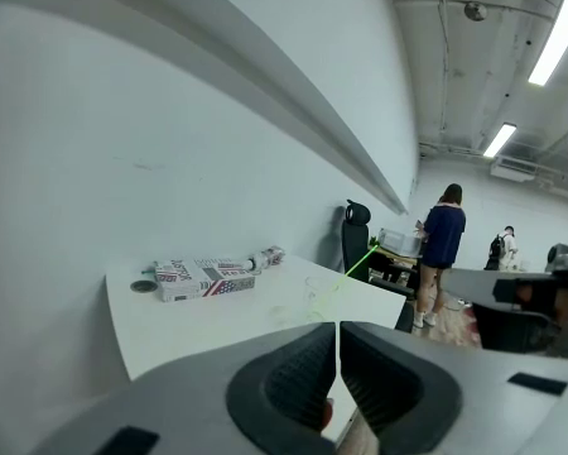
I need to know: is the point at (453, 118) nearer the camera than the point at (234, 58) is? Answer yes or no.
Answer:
No.
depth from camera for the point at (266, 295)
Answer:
0.554 m.
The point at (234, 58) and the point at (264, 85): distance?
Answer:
0.157 m.
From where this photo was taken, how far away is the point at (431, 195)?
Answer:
3.602 m.
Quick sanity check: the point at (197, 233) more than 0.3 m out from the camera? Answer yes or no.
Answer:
Yes.
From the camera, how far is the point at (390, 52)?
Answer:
1.107 m.
